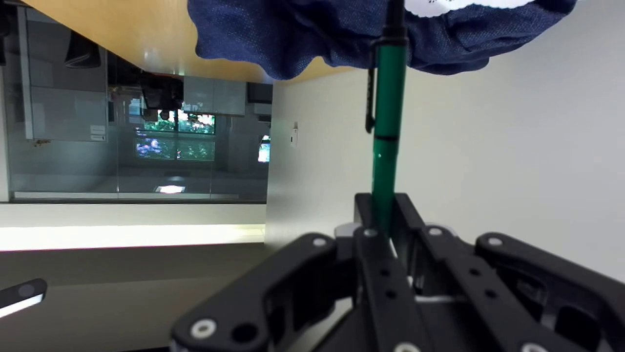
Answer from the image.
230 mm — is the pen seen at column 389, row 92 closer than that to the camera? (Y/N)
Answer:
Y
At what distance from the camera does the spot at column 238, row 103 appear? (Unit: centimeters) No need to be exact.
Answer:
456 cm
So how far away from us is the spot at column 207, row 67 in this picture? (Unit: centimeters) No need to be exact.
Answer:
171 cm
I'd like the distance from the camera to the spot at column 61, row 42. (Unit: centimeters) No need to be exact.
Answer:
388 cm
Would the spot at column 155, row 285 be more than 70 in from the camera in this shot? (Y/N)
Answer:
Y
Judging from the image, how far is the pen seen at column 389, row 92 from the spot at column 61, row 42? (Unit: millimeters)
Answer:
4871 mm
